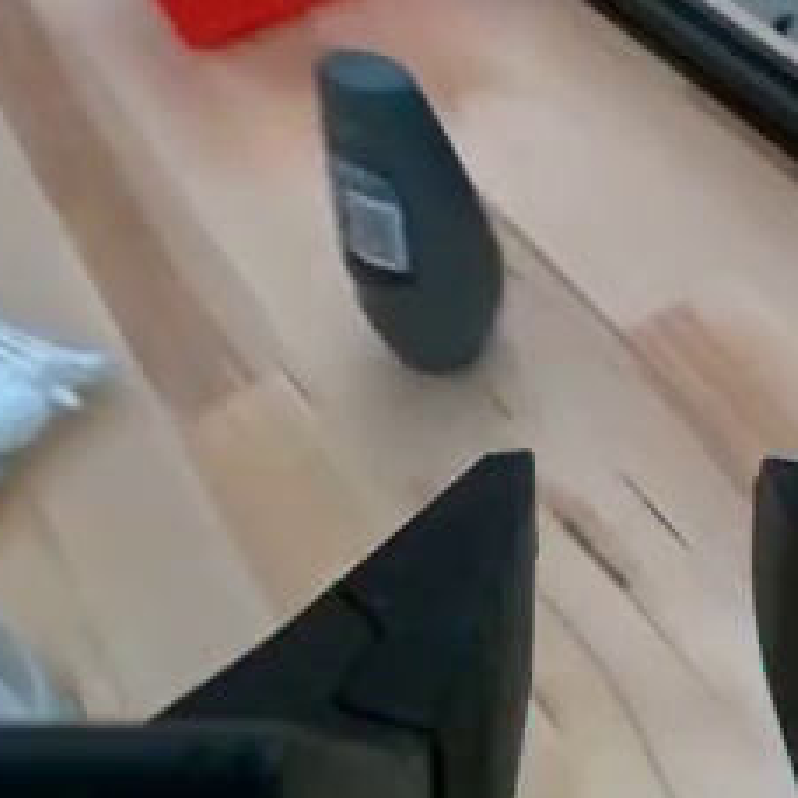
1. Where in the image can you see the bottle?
column 407, row 208
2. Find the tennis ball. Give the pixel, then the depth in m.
Can't see any tennis ball
